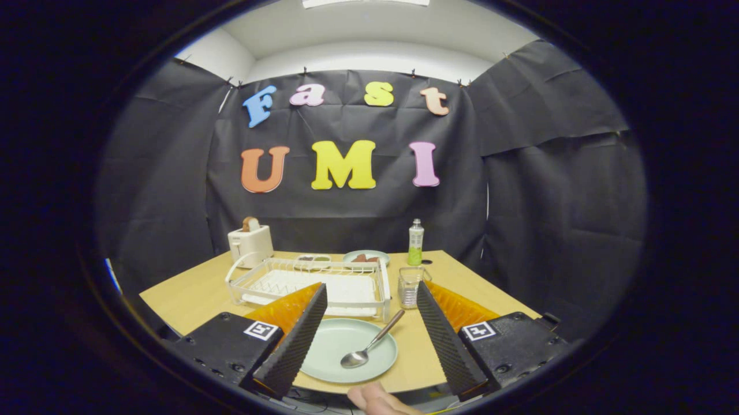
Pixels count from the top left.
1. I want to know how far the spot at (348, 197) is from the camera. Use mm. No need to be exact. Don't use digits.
Nine hundred eighty-two millimetres.
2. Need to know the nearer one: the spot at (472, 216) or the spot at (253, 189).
The spot at (253, 189).
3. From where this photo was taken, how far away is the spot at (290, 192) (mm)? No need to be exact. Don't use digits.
Nine hundred forty-one millimetres.
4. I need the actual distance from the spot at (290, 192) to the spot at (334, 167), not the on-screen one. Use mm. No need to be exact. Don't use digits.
Two hundred eighty-seven millimetres.
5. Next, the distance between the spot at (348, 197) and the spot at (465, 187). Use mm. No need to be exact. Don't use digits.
Six hundred ninety-nine millimetres.
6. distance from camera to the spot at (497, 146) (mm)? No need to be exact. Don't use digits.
Eight hundred fifty-six millimetres.
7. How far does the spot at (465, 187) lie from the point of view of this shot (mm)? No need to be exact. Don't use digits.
One thousand twenty-eight millimetres.
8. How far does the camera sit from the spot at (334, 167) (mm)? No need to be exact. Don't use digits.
Nine hundred sixty-four millimetres.
